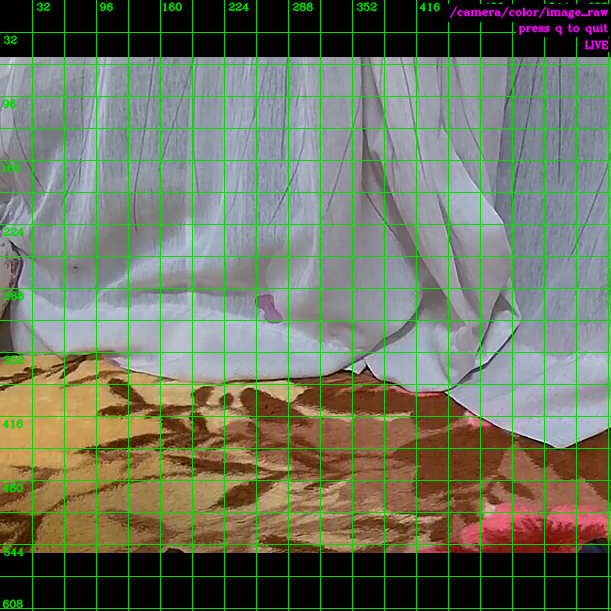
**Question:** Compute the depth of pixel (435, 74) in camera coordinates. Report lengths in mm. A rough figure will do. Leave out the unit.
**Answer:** 348

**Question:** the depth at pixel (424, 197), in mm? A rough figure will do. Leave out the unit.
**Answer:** 358

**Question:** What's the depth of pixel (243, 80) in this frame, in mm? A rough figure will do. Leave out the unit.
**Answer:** 428

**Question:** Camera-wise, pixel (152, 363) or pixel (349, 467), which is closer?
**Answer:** pixel (349, 467)

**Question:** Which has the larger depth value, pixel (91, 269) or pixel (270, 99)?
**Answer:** pixel (91, 269)

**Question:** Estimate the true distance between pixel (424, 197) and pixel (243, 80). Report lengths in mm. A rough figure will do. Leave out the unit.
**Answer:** 222

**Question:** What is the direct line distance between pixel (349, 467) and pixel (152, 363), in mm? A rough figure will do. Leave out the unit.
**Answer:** 264

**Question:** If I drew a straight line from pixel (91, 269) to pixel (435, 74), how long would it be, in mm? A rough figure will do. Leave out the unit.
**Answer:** 427

